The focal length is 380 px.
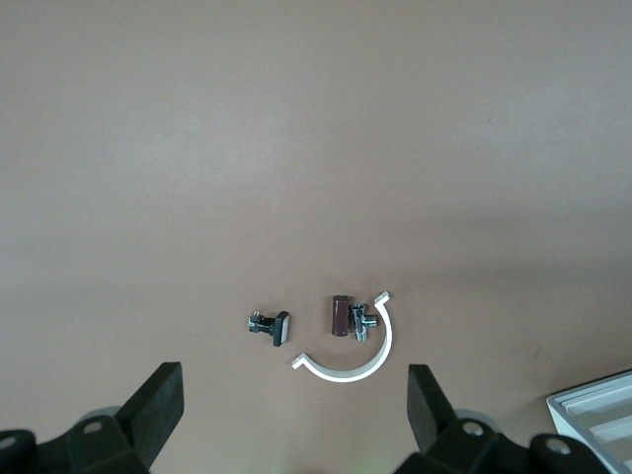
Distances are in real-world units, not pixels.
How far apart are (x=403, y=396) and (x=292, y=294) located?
10.17 inches

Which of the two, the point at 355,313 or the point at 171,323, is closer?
the point at 355,313

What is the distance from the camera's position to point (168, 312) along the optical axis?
0.652 meters

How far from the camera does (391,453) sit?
671mm

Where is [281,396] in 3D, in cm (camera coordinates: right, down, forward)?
(-6.5, 27.1, 66.5)

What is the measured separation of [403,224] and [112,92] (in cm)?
50.1

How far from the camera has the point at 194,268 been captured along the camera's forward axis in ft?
2.087

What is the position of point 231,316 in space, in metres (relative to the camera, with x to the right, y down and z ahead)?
(-0.148, 0.127, 0.646)

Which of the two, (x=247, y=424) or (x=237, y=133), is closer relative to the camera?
(x=237, y=133)

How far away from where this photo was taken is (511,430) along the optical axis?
0.651 meters

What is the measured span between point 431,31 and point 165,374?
0.587m

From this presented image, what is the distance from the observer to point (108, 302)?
0.655 metres

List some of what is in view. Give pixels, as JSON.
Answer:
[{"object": "white half-ring", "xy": [345, 376]}]

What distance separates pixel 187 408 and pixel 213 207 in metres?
0.365

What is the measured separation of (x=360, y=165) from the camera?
0.592 metres

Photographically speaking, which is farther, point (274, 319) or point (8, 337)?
point (8, 337)

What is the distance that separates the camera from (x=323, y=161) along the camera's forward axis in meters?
0.594

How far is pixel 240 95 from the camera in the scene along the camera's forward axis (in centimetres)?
58.4
